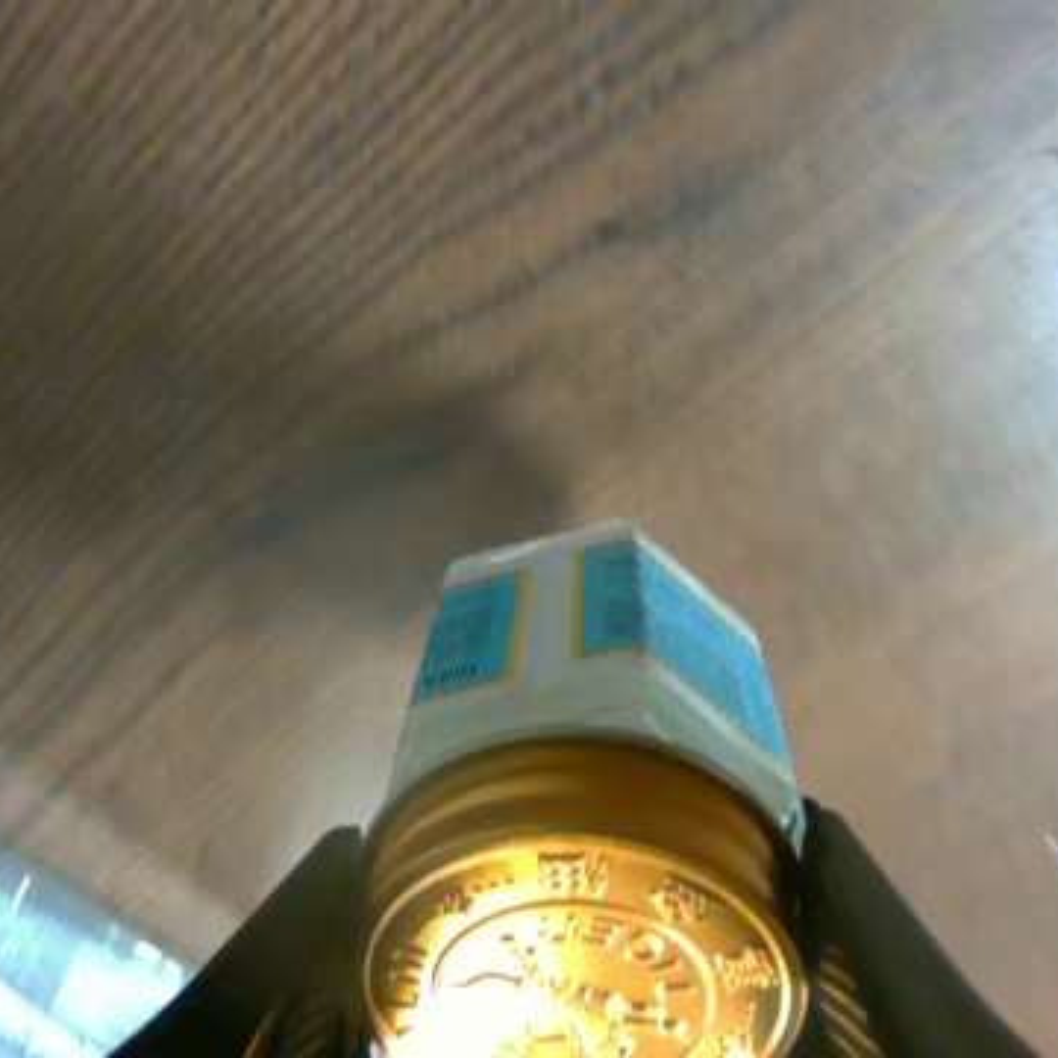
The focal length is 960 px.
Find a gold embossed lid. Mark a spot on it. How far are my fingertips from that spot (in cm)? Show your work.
Where the fingertips would meet: pixel (527, 875), depth ≈ 9.5 cm
Gold embossed lid: pixel (580, 871), depth ≈ 7.2 cm
Forward = object depth − fingertip depth = 7.2 − 9.5 = -2.3 cm
Right of the fingertips ≈ 0.4 cm
Down from the fingertips ≈ -0.9 cm
Distance = √(forward² + right² + down²) = √((-2.3)² + 0.4² + (-0.9)²) = 2.5 cm
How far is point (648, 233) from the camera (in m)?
0.12
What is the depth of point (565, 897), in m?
0.07
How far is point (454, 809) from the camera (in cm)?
7.7
